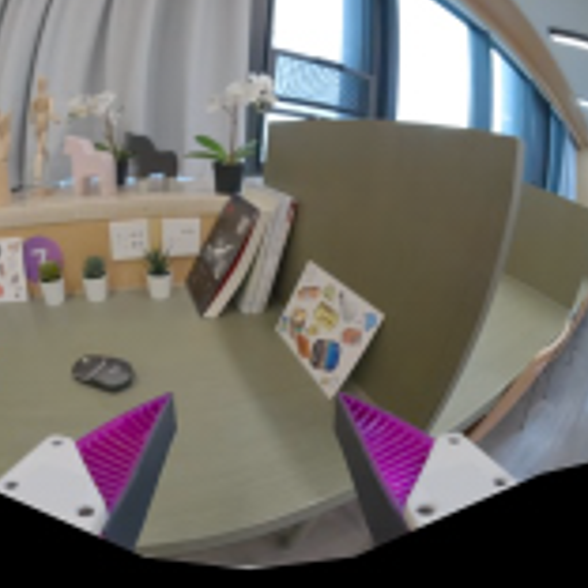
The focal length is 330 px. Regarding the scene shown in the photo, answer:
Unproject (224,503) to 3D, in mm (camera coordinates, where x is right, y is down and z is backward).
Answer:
(-68, 234, -306)

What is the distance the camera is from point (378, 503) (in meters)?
0.09

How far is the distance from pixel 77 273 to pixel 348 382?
0.62 m

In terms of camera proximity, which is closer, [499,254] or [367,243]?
[499,254]

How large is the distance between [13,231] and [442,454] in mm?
815

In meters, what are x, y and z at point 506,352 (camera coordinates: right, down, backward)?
(0.497, 0.142, -0.633)

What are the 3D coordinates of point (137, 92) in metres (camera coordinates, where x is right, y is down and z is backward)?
(-0.461, -0.615, -0.785)

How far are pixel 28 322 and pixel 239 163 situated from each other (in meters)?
0.60

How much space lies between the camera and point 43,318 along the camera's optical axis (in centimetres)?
53.7

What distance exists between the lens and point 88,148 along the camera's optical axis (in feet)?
2.00

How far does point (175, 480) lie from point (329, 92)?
1522mm

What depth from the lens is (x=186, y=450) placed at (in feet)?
1.19

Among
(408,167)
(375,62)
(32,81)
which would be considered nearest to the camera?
(408,167)

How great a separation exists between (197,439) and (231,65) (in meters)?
1.10

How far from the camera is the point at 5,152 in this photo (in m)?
0.48

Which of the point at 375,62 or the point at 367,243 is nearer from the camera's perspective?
the point at 367,243

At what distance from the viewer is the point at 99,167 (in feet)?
2.04

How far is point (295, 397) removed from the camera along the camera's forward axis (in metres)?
0.48

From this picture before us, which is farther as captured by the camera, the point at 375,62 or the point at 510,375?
the point at 375,62

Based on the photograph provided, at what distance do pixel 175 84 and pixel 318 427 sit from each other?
1.04 m

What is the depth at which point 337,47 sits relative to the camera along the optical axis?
1.21 metres

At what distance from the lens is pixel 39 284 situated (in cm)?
59.9

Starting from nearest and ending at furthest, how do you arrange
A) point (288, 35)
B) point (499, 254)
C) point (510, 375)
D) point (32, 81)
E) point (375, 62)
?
1. point (499, 254)
2. point (510, 375)
3. point (32, 81)
4. point (288, 35)
5. point (375, 62)
